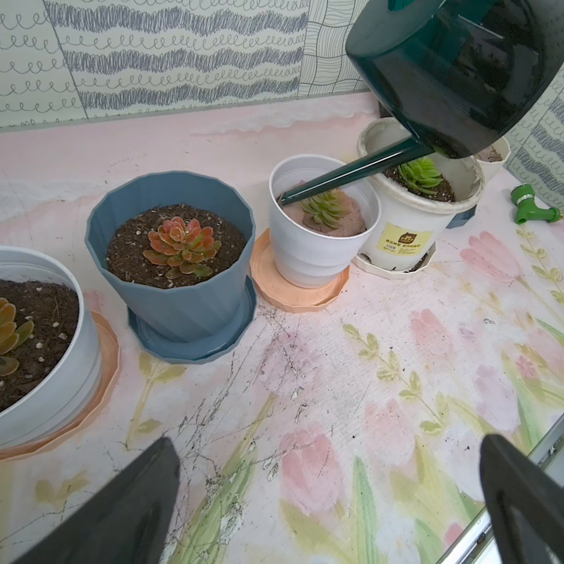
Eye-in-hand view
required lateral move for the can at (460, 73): right
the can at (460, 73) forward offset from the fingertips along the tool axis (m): 0.211
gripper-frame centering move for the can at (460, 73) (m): 0.098 right, 0.107 up
